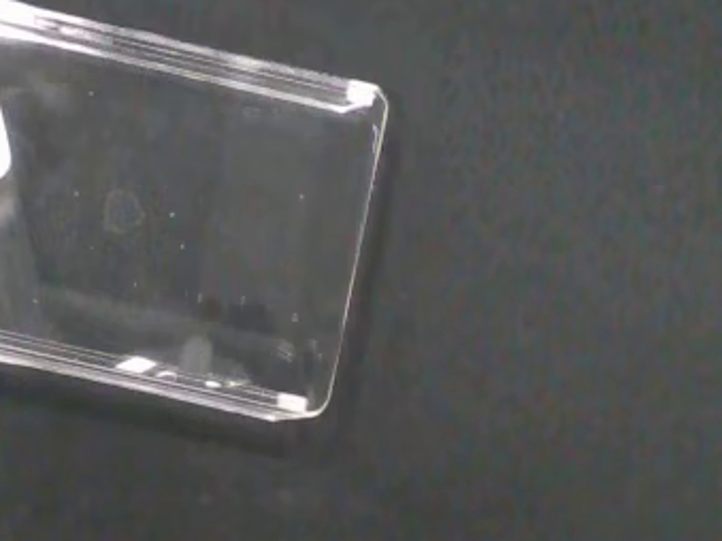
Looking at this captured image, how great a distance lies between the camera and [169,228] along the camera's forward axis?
33.3cm

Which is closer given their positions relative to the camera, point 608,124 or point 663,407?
point 663,407

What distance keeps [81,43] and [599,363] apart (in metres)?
0.16

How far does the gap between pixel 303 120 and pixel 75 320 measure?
0.08 meters

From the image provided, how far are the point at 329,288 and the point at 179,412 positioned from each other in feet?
0.17

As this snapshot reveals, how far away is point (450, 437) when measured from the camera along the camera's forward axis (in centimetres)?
32.2

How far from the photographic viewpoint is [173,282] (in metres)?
0.33

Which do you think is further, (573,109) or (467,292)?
(573,109)

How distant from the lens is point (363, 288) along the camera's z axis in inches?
13.18

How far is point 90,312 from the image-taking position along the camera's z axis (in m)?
0.32

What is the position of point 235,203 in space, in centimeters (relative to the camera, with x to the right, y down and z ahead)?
(-3.3, -1.8, 33.8)

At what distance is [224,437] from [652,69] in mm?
164

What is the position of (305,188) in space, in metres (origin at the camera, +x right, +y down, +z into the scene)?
(-0.015, -0.022, 0.343)

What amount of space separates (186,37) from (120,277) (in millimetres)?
75

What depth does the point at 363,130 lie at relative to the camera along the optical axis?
0.35 meters

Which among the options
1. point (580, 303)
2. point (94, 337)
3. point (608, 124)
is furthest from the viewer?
point (608, 124)

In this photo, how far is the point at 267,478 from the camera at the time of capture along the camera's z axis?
0.31 metres

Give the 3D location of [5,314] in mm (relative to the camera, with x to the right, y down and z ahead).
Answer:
(-87, 11, 317)

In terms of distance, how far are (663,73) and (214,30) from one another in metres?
0.13

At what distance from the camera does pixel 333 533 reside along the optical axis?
30.8cm

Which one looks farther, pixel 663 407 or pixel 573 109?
pixel 573 109

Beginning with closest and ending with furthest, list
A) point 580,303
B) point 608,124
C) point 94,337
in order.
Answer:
point 94,337, point 580,303, point 608,124

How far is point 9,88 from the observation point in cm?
34.2
